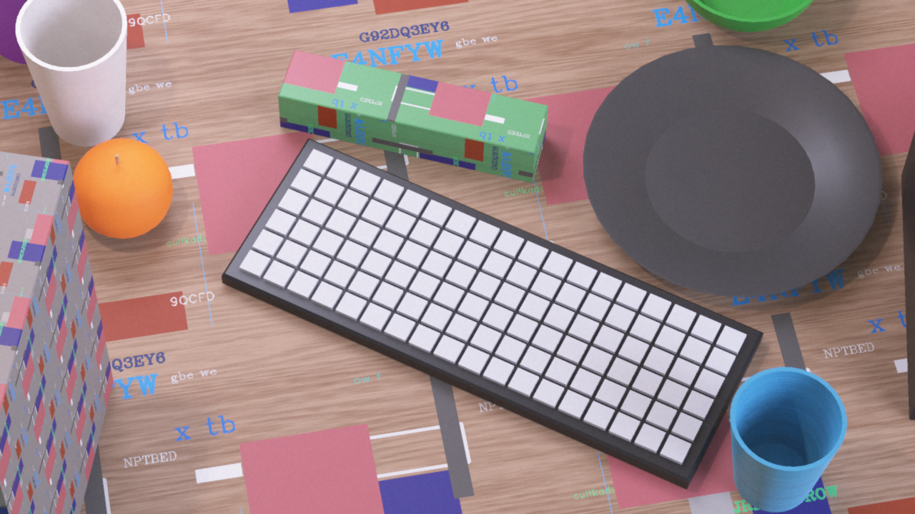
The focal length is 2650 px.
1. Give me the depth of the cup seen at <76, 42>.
around 1.91 m
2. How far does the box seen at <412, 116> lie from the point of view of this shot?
around 1.89 m
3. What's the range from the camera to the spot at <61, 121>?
around 1.90 m
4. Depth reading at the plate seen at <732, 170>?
around 1.92 m
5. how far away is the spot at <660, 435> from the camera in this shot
around 1.79 m
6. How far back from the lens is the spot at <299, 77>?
around 1.91 m
